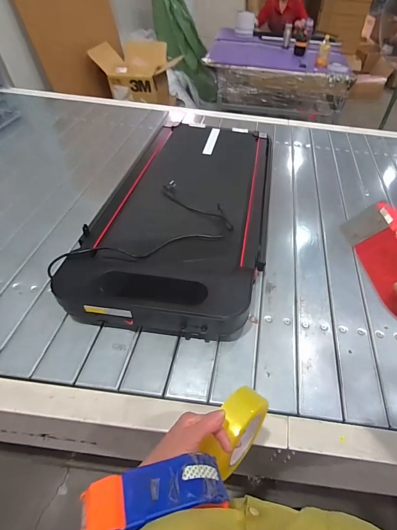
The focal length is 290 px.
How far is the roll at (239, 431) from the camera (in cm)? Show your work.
Opposite edges: (266, 399), (221, 478)
True size: about 13.5 cm
Size in the image = sqrt((266 - 221)^2 + (478 - 399)^2) = 91 px
Depth = focal length * true size / size in the image = 290 * 13.5 / 91 = 43.0 cm
